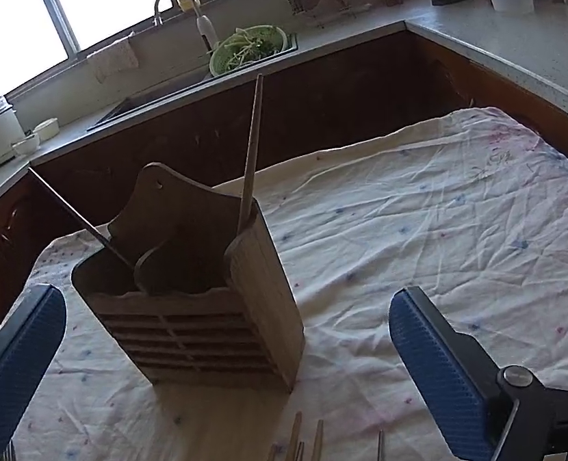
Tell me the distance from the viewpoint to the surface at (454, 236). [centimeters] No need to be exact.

40

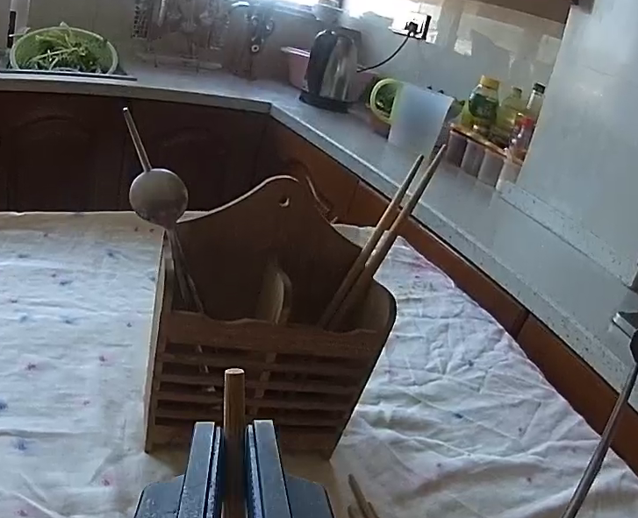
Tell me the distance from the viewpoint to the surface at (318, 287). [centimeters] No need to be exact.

38

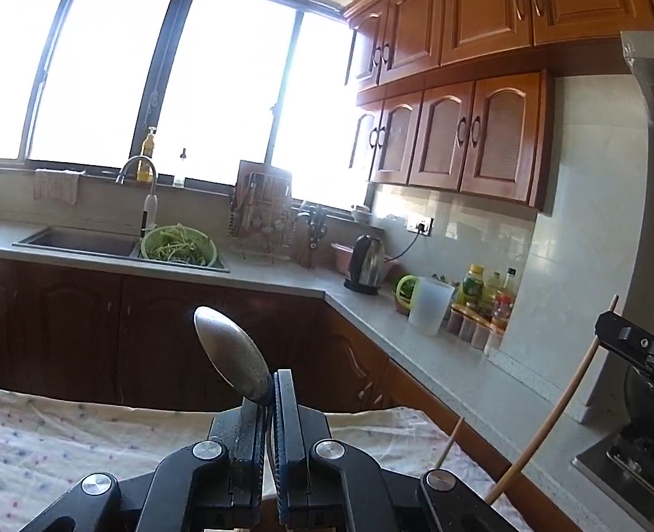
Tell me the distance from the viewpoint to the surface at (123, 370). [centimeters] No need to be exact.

109

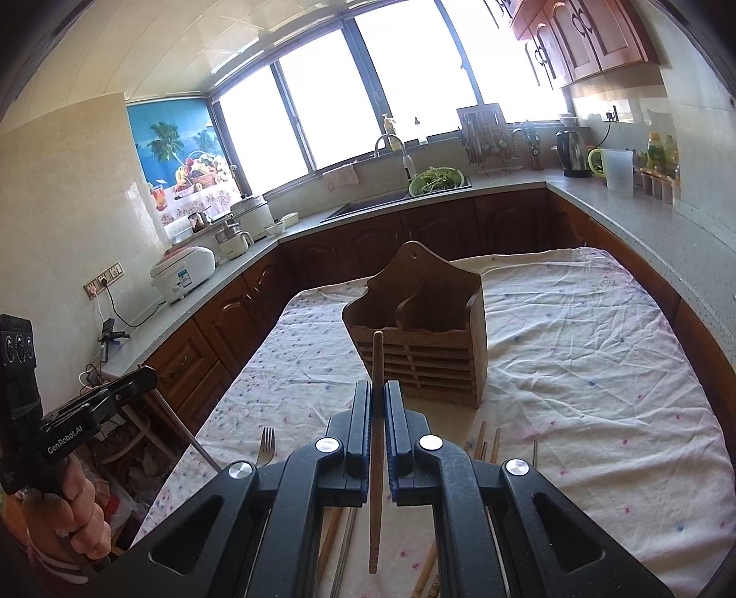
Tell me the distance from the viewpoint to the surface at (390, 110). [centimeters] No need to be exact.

156

